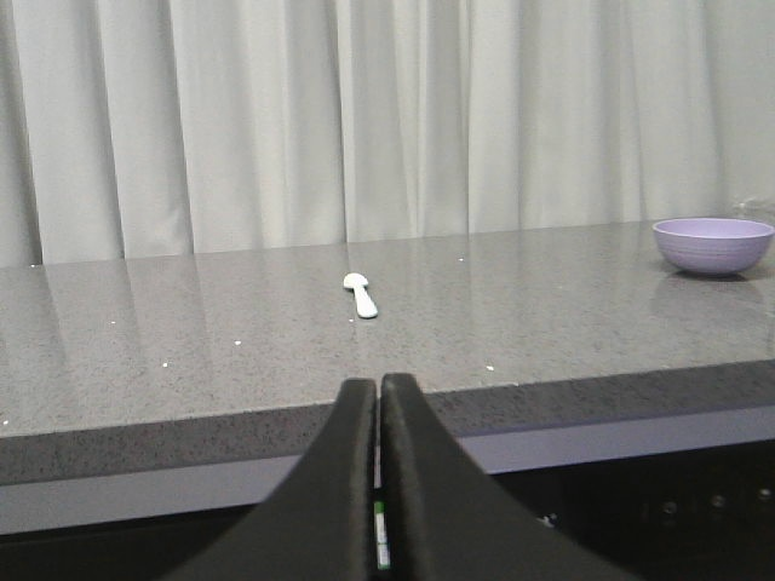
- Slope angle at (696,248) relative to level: 78°
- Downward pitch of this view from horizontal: 16°
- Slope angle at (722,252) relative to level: 73°
